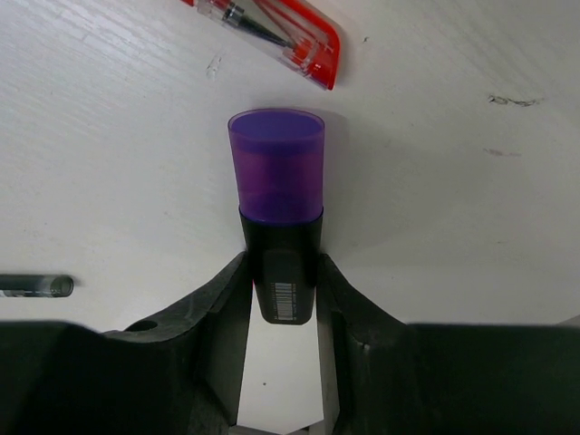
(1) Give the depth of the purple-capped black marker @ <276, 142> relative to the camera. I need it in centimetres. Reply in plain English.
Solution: The estimated depth of the purple-capped black marker @ <276, 142> from the camera is 9.1cm.
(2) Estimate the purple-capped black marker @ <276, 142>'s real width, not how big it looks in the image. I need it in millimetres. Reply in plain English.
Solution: To grasp the purple-capped black marker @ <276, 142>, the gripper must open about 26mm.
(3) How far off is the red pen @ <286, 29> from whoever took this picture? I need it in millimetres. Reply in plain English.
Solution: The range from the camera to the red pen @ <286, 29> is 81mm.
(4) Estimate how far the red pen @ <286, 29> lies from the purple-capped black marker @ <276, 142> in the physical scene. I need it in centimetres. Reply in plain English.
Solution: From the purple-capped black marker @ <276, 142> to the red pen @ <286, 29> it is 2.6cm.
